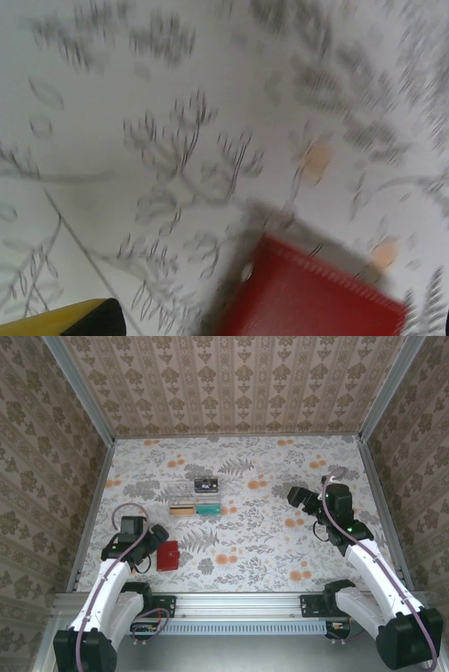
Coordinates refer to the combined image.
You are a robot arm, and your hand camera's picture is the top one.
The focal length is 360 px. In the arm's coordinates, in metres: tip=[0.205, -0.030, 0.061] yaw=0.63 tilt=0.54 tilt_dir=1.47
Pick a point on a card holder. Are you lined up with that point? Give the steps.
Card holder: pixel (297, 329)
Going straight down, the gripper lands at: (241, 269)
Offset right in the image ≈ 0.020 m
Offset up in the image ≈ -0.025 m
Image right, in the arm's axes = (cos(yaw), sin(yaw)) = (cos(0.63), sin(0.63)) = (0.808, 0.589)
Image up, in the arm's axes = (-sin(yaw), cos(yaw)) = (-0.589, 0.808)
Move = offset right * image right + offset up * image up = 0.020 * (0.808, 0.589) + (-0.025) * (-0.589, 0.808) = (0.031, -0.008) m
New position = tip + move = (0.205, -0.030) + (0.031, -0.008) = (0.236, -0.038) m
Length of the move = sqrt(0.031^2 + (-0.008)^2) = 0.032 m
Lined up (within 0.02 m)? 0.032 >= 0.02, so no
